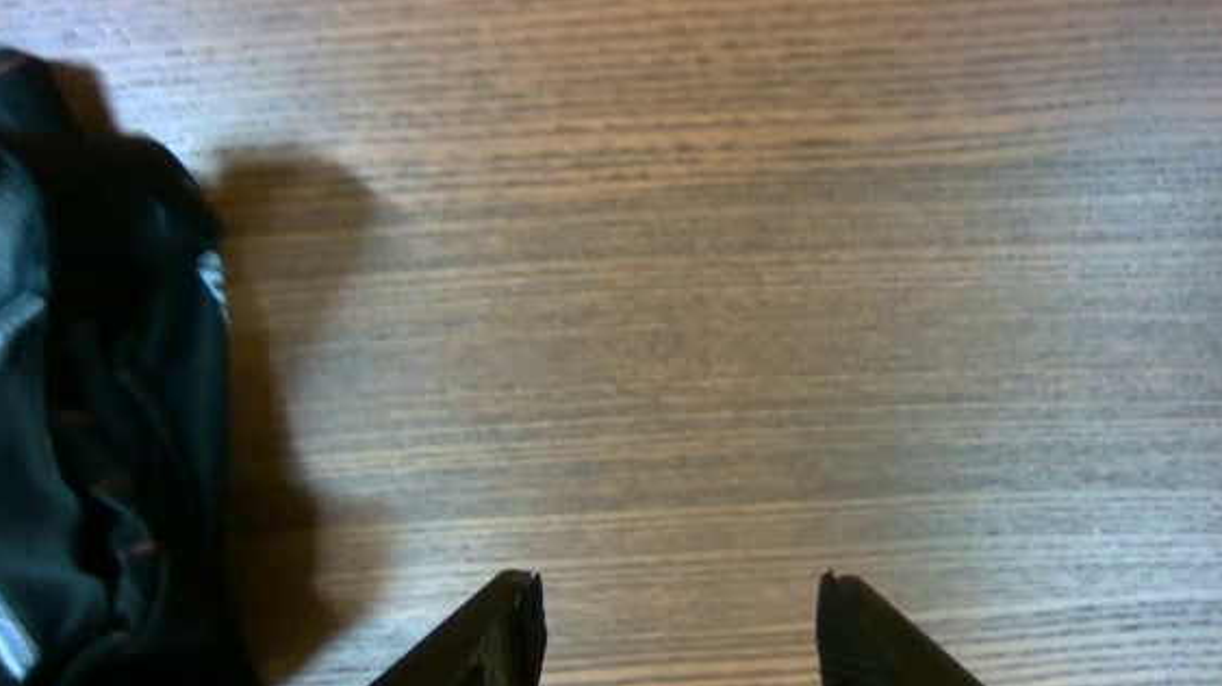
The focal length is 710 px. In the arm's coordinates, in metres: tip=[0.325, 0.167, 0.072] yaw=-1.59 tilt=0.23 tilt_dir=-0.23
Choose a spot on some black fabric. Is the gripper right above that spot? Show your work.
Black fabric: at (109, 313)
Going straight down, the gripper lands at: (664, 420)
Error right in the image ~ -0.114 m
Error up in the image ~ 0.032 m
Image right, in the arm's axes = (cos(yaw), sin(yaw)) = (cos(-1.59), sin(-1.59)) = (-0.019, -1.000)
Image up, in the arm's axes = (-sin(yaw), cos(yaw)) = (1.000, -0.019)
Move = error right * image right + error up * image up = -0.114 * (-0.019, -1.000) + 0.032 * (1.000, -0.019) = (0.034, 0.113) m
Target = tip + move = (0.325, 0.167) + (0.034, 0.113) = (0.359, 0.280) m
Length of the move = sqrt(0.034**2 + 0.113**2) = 0.118 m
Lined up (within 0.02 m)? 0.118 >= 0.02, so no
